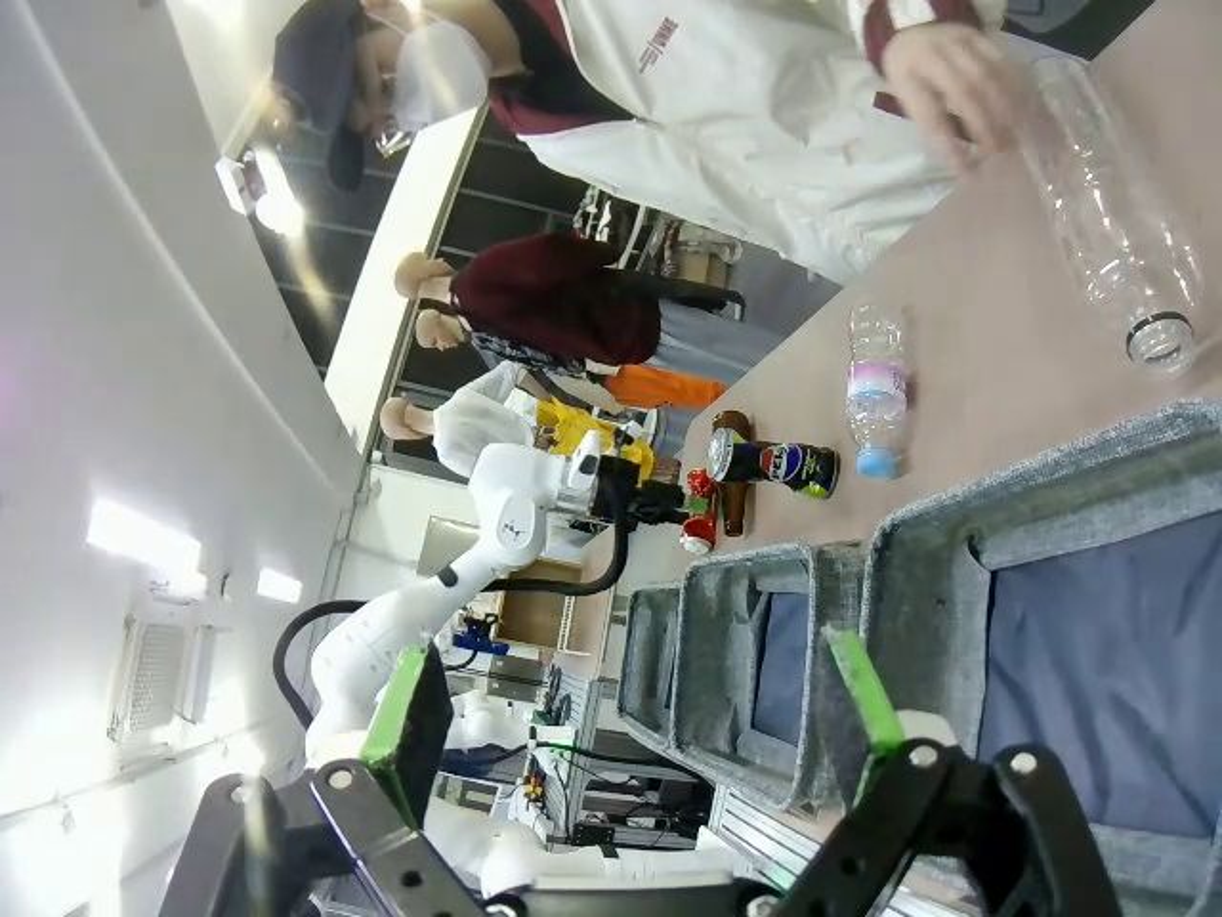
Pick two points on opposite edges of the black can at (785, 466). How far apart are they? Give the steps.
Real size: about 13.9 cm
Endpoints: (708, 452), (837, 477)
Size in pixels = sqrt((837 - 708)^2 + (477 - 452)^2) = 131 px
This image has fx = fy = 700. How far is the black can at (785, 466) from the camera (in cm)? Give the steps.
Depth = focal length * real size / size in pixels = 700 * 13.9 / 131 = 74.3 cm
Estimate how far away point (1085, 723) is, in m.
0.311
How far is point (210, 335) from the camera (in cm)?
262.0
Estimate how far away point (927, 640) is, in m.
0.445
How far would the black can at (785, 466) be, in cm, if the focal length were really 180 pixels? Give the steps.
Depth = focal length * real size / size in pixels = 180 * 13.9 / 131 = 19.1 cm
